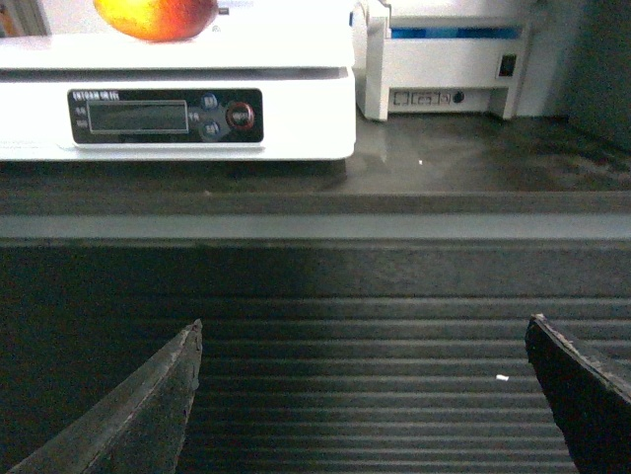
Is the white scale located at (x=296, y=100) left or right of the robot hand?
Left
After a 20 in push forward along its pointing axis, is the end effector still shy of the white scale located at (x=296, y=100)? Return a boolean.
False
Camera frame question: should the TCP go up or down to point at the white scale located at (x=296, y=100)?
Up
